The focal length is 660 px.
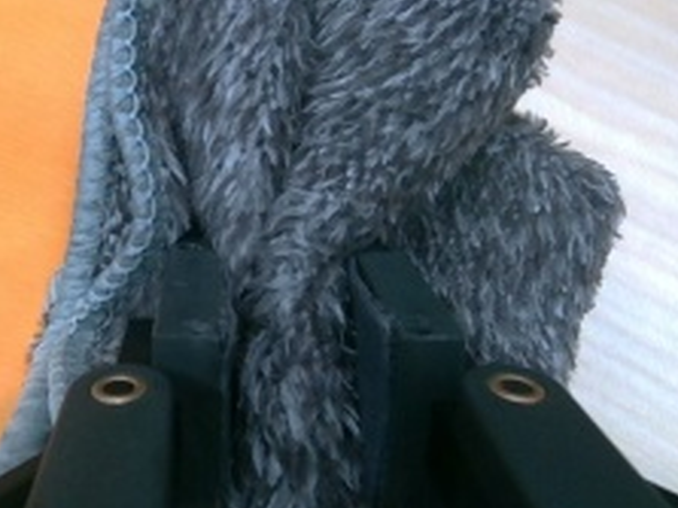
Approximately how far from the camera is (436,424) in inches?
3.08

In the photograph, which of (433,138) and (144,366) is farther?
(433,138)

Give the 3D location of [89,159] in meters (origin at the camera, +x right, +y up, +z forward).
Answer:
(-0.034, 0.013, 0.087)

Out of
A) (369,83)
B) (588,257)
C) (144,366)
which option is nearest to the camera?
(144,366)

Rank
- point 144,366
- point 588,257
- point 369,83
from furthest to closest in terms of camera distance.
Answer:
point 588,257
point 369,83
point 144,366

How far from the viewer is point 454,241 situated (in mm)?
106

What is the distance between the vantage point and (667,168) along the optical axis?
0.219m

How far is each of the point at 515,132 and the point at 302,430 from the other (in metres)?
0.064

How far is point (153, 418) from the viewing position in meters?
0.062

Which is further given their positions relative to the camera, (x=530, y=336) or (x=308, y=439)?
(x=530, y=336)

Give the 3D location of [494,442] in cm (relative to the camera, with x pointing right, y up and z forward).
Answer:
(1.4, -1.7, 6.5)

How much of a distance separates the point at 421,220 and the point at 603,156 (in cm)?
13.8

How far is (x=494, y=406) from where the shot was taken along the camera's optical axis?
0.231ft

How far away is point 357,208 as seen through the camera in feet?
0.294

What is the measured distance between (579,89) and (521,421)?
18.3 centimetres

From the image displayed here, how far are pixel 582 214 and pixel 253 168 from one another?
0.054m

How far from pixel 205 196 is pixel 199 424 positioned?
0.100 ft

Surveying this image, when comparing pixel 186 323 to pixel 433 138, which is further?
pixel 433 138

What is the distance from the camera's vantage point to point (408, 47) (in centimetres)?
9.2

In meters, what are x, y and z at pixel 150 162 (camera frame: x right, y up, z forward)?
(-0.025, 0.012, 0.085)

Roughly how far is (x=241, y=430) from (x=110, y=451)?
26 mm

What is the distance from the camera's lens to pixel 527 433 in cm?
6.7

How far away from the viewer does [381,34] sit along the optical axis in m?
0.092
